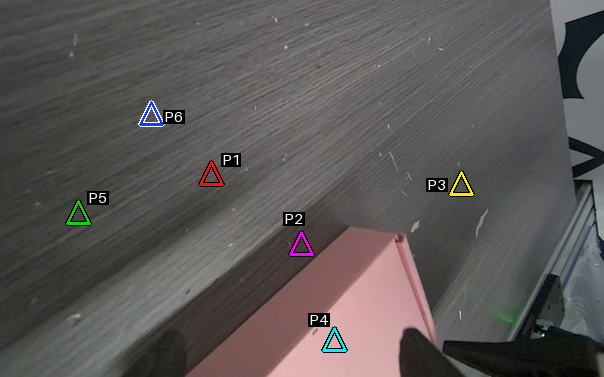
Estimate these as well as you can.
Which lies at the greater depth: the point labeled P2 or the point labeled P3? point labeled P3
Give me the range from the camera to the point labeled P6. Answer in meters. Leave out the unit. 0.124
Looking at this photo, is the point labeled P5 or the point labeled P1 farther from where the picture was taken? point labeled P1
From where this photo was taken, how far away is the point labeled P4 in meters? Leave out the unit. 0.134
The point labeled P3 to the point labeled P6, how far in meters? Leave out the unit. 0.268
